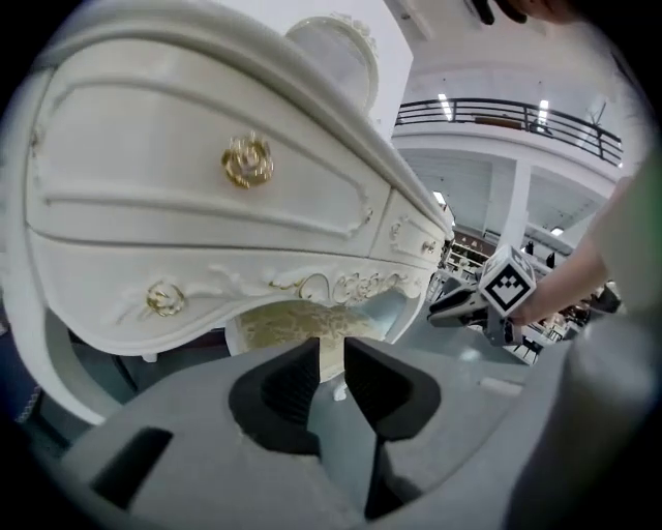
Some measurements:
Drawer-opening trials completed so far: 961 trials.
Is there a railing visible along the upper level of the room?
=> Yes, there is.
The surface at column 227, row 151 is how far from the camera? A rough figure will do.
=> roughly 72 mm
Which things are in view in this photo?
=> White dresser, ornate handles, mirror, railing, pillar, gripper jaws, patterned cube, person's arm
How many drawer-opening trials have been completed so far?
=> 961 trials
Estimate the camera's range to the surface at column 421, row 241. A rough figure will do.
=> roughly 343 mm
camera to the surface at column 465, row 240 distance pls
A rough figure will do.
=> roughly 5167 mm
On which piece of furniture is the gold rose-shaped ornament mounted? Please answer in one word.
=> Dresser
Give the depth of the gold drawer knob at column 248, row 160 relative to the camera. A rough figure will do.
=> roughly 84 mm
